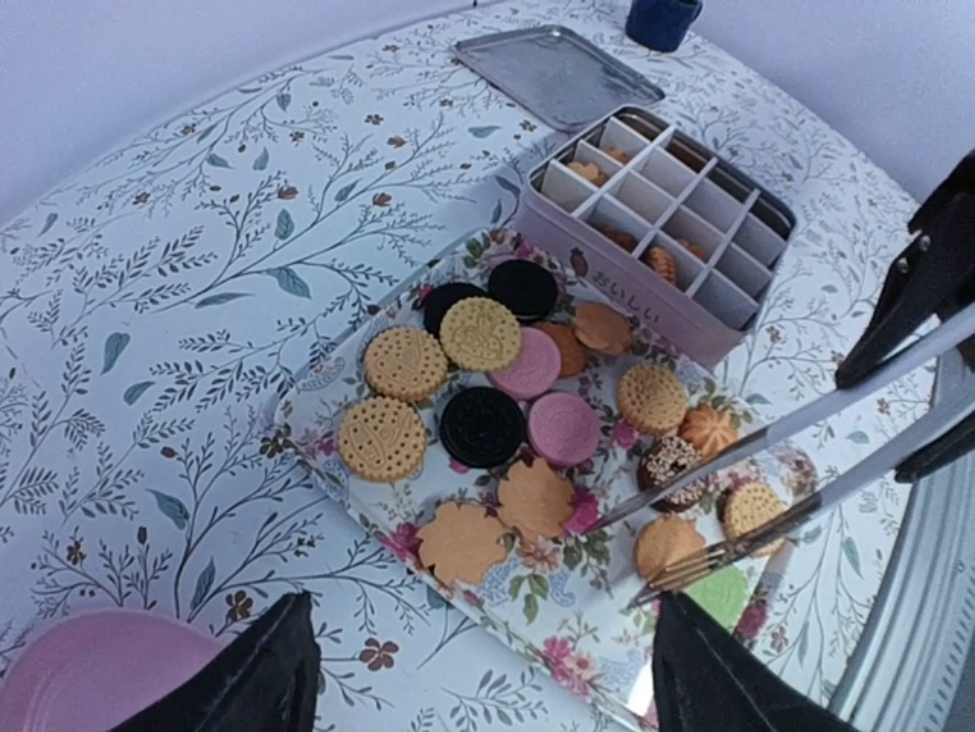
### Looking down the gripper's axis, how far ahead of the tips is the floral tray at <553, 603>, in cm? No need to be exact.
Around 11cm forward.

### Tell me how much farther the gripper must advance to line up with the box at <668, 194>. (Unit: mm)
313mm or so.

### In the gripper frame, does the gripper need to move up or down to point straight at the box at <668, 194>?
In the gripper's frame, the vertical direction toward the box at <668, 194> is up.

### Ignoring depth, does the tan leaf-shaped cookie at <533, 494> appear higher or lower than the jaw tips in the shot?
The tan leaf-shaped cookie at <533, 494> is higher in the shot.

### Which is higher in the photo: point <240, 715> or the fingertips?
In the photo, the fingertips appear higher than point <240, 715>.

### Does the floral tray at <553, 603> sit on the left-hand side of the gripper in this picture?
no

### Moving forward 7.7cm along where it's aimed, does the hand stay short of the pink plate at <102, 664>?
no

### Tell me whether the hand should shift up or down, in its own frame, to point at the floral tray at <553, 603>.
Go down.

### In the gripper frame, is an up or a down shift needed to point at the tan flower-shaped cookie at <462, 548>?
It's down in the gripper's frame.

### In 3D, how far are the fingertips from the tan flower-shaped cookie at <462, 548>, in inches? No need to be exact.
I estimate 6in.

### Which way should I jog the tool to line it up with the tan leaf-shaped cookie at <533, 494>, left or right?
Pretty sure it's right.

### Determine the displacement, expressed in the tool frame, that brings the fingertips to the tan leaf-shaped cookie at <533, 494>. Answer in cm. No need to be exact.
Shift 3cm right, 9cm down and 15cm forward.

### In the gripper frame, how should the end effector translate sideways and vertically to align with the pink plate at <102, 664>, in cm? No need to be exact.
It's 19cm left and 13cm down in the gripper's frame.

